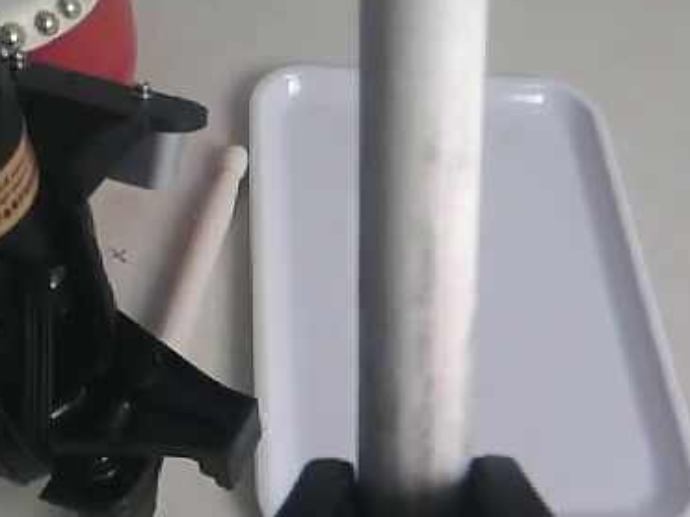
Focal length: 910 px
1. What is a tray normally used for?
It is normally used for holding or carrying things.
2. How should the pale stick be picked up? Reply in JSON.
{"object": "pale stick", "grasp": "close the jaws across its narrow shaft", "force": "gentle but firm", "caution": "keep clear of the black arm beside it"}
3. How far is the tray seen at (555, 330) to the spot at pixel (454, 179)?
approximately 13.9in
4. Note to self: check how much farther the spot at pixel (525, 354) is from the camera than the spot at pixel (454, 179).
approximately 13.0in
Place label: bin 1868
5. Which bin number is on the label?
Bin 1868
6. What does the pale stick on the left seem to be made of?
It seems to be made of wood.
